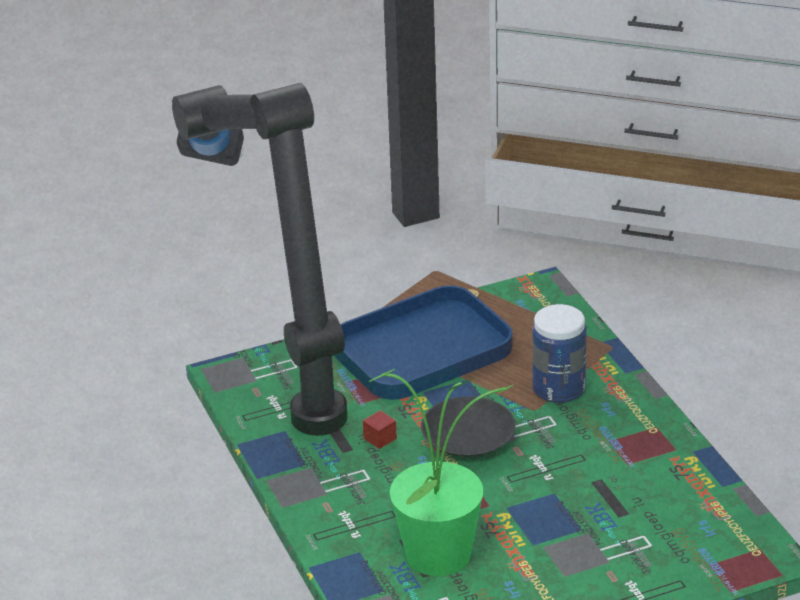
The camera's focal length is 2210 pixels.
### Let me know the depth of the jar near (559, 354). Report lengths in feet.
11.0 feet.

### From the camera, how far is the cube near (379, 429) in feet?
10.9 feet.

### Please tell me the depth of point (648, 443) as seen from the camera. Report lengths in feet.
10.9 feet.

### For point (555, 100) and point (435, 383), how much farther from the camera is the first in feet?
5.0 feet.

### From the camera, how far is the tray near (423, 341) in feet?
11.7 feet.

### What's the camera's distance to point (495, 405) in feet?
11.1 feet.

